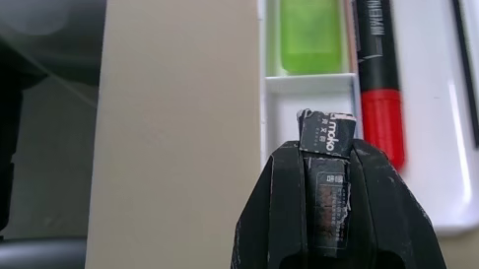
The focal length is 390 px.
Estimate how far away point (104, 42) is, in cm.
18.2
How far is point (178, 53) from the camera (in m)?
0.179
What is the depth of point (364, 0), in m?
0.165
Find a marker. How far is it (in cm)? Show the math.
Location: (381, 102)
Endpoints: (355, 38), (393, 35)
Size in pixels = √((393 − 355)² + (38 − 35)²) = 38 px
Physical size ≈ 1.5 cm
Depth = focal length × physical size ÷ size in pixels = 390 × 1.5 ÷ 38 = 15.4 cm
